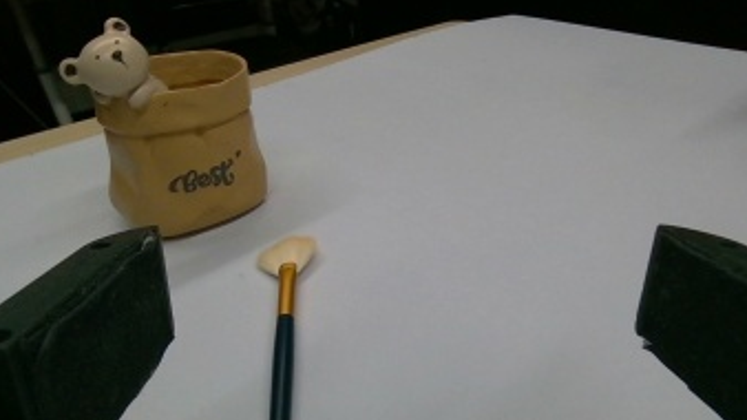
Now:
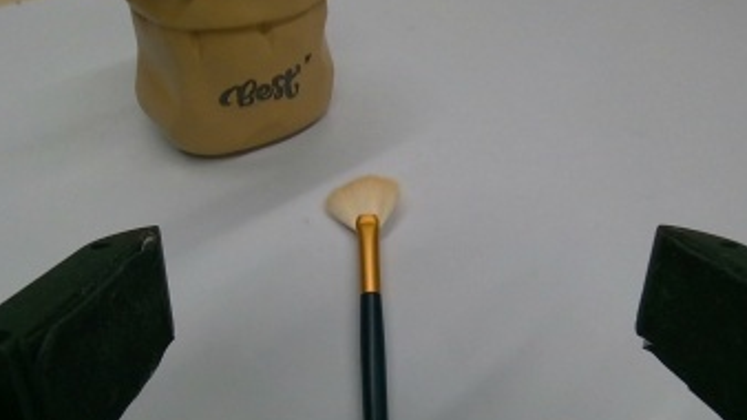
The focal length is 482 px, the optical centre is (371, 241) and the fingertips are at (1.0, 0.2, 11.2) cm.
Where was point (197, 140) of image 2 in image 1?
[154, 223]
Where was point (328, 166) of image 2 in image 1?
[262, 237]
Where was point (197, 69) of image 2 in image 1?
[150, 165]
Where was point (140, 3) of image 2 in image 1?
[108, 122]
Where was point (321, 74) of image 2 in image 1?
[253, 167]
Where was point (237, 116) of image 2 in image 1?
[184, 200]
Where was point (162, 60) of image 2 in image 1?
[125, 163]
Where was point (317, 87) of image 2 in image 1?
[250, 177]
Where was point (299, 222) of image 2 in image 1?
[235, 276]
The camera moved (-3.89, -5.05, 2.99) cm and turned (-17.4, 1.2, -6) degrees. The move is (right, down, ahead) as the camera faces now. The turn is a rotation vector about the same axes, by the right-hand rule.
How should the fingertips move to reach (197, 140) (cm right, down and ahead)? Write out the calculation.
In image 1: (154, 223)
Lens distortion: small
With the camera's turn undone = (154, 223) rotated by (17.4, -1.2, 6) degrees = (138, 43)
Shift in y = 43 - 140 = -97 px
Pixels from centre = 43 - 241 = -198 px
Depth = (focal length × move down - pixels from centre × move ahead) / shift = (482 × (-5.05) - (-198) × 2.99) / (-97) = (-2434.1 - (-592.02)) / (-97) = -1842.08 / (-97) = 19.0 cm
Right of the camera = (x - centre x) × depth / focal length = (197 - 371) × 19.0 / 482 = -6.9 cm
Down from the camera = (y - centre y) × depth / focal length = (140 - 241) × 19.0 / 482 = -4.0 cm
Offset = (right, down, depth) - fingertips = (-6.9, -4.0, 19.0) - (1.0, 0.2, 11.2) = (-7.9, -4.2, 7.8) cm
Between the fingers? no
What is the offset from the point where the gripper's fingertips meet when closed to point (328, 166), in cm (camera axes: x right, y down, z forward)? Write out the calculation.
In image 1: (262, 237)
Lens distortion: small
With the camera's turn undone = (262, 237) rotated by (17.4, -1.2, 6) degrees = (254, 72)
Shift in y = 72 - 166 = -94 px
Pixels from centre = 72 - 241 = -169 px
Depth = (focal length × move down - pixels from centre × move ahead) / shift = (482 × (-5.05) - (-169) × 2.99) / (-94) = (-2434.1 - (-505.31)) / (-94) = -1928.79 / (-94) = 20.5 cm
Right of the camera = (x - centre x) × depth / focal length = (328 - 371) × 20.5 / 482 = -1.8 cm
Down from the camera = (y - centre y) × depth / focal length = (166 - 241) × 20.5 / 482 = -3.2 cm
Offset = (right, down, depth) - fingertips = (-1.8, -3.2, 20.5) - (1.0, 0.2, 11.2) = (-2.8, -3.4, 9.3) cm
Between the fingers? no
